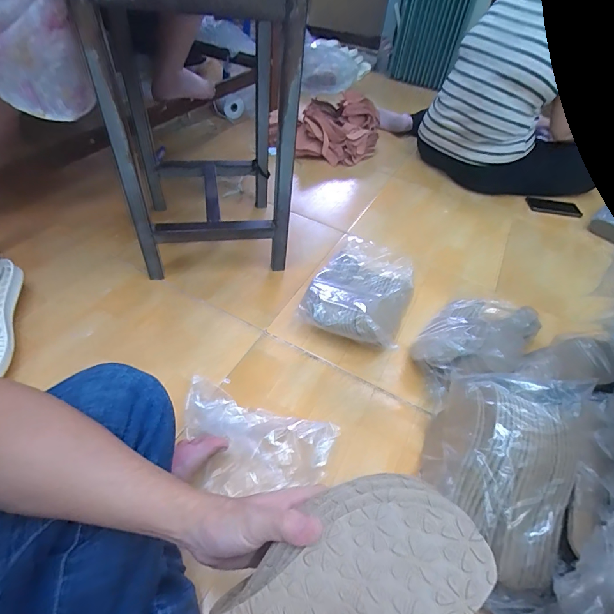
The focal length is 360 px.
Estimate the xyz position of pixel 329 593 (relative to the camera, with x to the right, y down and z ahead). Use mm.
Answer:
(15, 191, 242)

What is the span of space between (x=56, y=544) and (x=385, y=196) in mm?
1083

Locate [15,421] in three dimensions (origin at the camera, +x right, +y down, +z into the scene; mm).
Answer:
(-218, 86, 273)

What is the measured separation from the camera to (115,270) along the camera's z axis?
0.81 m

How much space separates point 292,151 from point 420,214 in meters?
0.57

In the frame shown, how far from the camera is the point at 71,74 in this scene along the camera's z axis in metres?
0.49

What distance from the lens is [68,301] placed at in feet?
2.40

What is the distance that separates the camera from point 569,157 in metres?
1.20

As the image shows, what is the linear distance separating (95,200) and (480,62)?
116.0cm

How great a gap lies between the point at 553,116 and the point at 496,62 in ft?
0.93

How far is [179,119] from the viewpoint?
131.5cm

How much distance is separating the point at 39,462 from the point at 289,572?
199 mm

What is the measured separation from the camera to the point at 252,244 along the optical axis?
2.913 ft

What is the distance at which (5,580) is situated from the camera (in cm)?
29.5

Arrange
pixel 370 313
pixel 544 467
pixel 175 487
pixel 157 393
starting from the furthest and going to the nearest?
pixel 370 313 > pixel 544 467 > pixel 157 393 > pixel 175 487

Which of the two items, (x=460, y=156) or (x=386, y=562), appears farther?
(x=460, y=156)

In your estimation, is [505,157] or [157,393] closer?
[157,393]

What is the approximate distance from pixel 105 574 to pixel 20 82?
25.01 inches

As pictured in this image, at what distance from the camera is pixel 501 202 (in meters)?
1.18

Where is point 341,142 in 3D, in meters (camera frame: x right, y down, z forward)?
(0.113, -0.543, 1.204)

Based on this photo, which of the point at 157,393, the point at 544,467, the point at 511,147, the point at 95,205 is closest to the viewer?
the point at 157,393

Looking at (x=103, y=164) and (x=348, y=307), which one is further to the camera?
(x=103, y=164)

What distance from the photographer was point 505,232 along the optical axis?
1.04 meters
